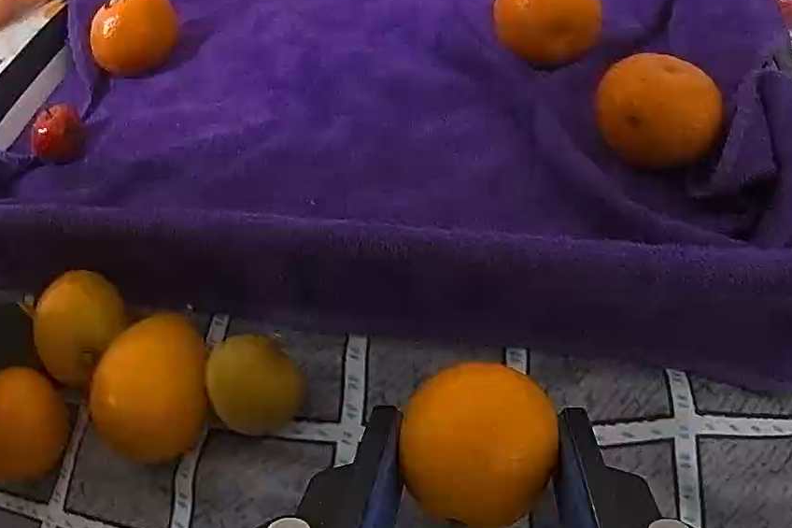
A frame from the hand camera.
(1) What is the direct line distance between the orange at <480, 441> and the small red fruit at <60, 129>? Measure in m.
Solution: About 0.207 meters apart.
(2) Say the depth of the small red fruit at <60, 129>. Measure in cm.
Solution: 18.1 centimeters, roughly.
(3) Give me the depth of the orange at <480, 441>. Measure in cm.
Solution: It's roughly 9.8 centimeters from the lens.
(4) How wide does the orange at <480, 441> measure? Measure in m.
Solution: Probably around 0.030 meters.
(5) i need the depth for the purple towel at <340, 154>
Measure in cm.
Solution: Looks like 18.5 centimeters.
